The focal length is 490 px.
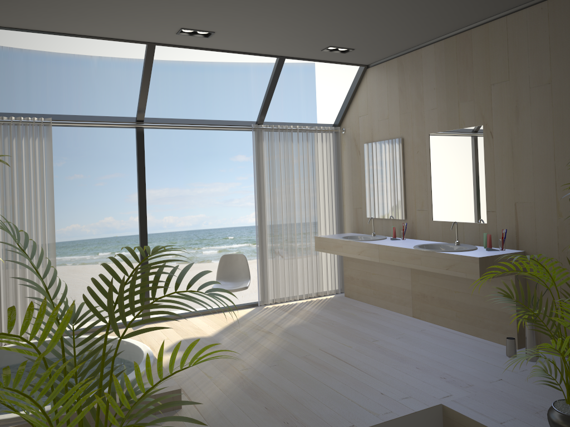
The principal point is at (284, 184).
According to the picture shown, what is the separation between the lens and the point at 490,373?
3.45m

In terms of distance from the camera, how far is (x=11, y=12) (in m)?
3.71

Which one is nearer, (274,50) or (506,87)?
(506,87)

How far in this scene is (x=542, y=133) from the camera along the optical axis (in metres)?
3.83

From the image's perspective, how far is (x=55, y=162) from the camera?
14.1 meters

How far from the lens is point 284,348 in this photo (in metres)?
4.16

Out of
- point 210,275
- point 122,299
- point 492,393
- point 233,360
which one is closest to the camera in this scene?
point 122,299

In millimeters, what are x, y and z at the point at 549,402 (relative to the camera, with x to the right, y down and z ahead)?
(1594, 1322, 2973)

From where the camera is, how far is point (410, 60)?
16.8 ft

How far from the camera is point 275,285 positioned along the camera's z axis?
5.76m

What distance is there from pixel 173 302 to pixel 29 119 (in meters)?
3.79

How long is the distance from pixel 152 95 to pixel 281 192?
35.2 feet

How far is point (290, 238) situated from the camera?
5808 millimetres

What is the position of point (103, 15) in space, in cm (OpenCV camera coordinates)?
(-142, -131, 385)

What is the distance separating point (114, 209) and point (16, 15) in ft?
38.2

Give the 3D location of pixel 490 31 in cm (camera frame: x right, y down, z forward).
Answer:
(176, -131, 423)

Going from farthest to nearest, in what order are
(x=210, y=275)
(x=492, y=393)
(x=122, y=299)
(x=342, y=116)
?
(x=210, y=275) → (x=342, y=116) → (x=492, y=393) → (x=122, y=299)

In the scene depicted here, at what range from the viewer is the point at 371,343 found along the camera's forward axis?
4.22 m

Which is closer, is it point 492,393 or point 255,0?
point 492,393

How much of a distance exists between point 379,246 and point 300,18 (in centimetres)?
225

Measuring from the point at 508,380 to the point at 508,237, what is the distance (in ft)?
4.07

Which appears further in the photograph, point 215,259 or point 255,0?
point 215,259

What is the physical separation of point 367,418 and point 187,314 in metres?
2.90
